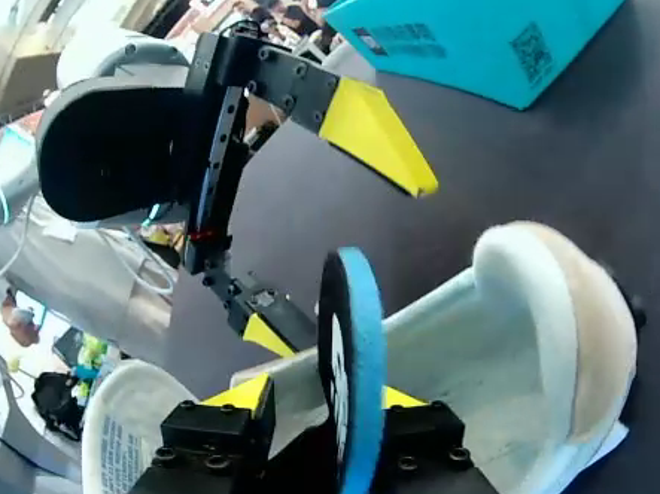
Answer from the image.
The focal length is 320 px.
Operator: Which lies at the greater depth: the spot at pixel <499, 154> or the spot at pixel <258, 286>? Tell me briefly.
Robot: The spot at pixel <499, 154>, by depth.
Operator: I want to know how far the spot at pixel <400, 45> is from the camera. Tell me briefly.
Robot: Somewhere near 31.7 cm.
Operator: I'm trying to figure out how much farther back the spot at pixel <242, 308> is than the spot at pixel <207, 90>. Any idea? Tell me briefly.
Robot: Something like 3.1 cm.
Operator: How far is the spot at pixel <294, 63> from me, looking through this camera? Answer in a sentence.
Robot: I'd say 9.6 cm.
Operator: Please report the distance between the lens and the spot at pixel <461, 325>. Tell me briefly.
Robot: 10.0 cm.
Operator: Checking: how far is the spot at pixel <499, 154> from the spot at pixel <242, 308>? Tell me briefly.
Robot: roughly 22.1 cm
